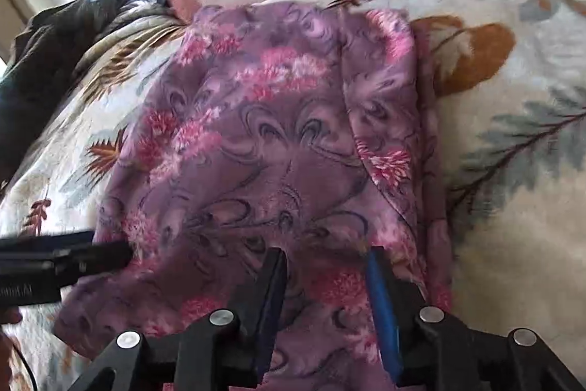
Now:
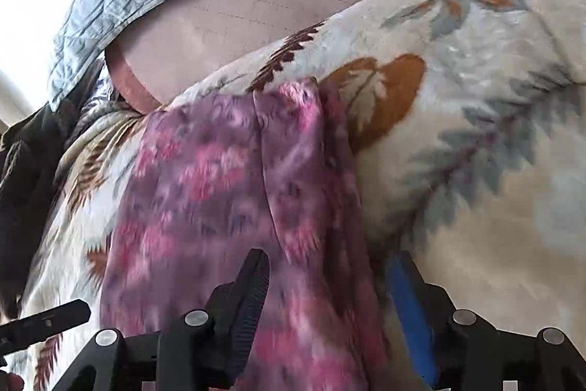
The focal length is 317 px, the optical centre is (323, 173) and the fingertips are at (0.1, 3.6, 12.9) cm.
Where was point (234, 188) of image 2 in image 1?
[307, 95]
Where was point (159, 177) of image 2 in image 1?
[208, 71]
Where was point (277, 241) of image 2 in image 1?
[359, 159]
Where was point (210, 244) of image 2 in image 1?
[268, 147]
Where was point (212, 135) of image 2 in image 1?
[283, 39]
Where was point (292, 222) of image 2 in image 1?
[377, 143]
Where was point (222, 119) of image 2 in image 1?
[297, 27]
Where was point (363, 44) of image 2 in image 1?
[450, 4]
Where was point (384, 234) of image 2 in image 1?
[459, 183]
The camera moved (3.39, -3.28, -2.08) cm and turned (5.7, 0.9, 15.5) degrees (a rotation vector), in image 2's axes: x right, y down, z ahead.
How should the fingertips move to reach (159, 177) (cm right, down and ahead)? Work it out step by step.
Same point in image 1: (208, 71)
Lens distortion: too large to triangulate
Estimated depth ≈ 24.3 cm
Right of the camera ≈ -13.9 cm
Down from the camera ≈ 0.4 cm
From the fingertips = (right, down, depth) − fingertips = (-13.9, 0.4, 24.3) − (0.1, 3.6, 12.9) = (-14.0, -3.2, 11.4) cm
Is that point where the fingertips would close? no
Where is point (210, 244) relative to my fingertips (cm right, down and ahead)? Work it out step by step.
Same point in image 1: (268, 147)
Lens distortion: small
Without the rotation = (268, 147) rotated by (-5.7, -0.9, -15.5) degrees = (262, 195)
Shift in x = 262 − 210 = 52 px
Pixels from centre = 262 − 323 = -61 px
Depth = (focal length × move right − pixels from centre × move ahead) ÷ shift = (317 × 3.39 − (-61) × (-2.08)) ÷ 52 = (1074.63 − 126.88) ÷ 52 = 947.75 ÷ 52 = 18.2 cm
Right of the camera ≈ -6.9 cm
Down from the camera ≈ 4.3 cm
From the fingertips = (right, down, depth) − fingertips = (-6.9, 4.3, 18.2) − (0.1, 3.6, 12.9) = (-7.0, 0.7, 5.3) cm
Is that point where the fingertips would close? no
